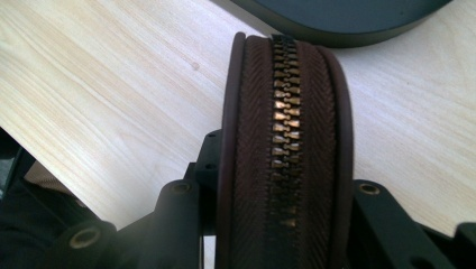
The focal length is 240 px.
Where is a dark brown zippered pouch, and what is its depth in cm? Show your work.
Pixel: (284, 182)
Opposite edges: (223, 150), (352, 155)
Span in the image = sqrt((352 - 223)^2 + (155 - 150)^2) = 129 px
Actual span: about 3.3 cm
Depth = focal length * actual span / span in the image = 240 * 3.3 / 129 = 6.1 cm
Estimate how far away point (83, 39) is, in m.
0.200
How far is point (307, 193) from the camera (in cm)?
6.2
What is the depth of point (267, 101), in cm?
6.3
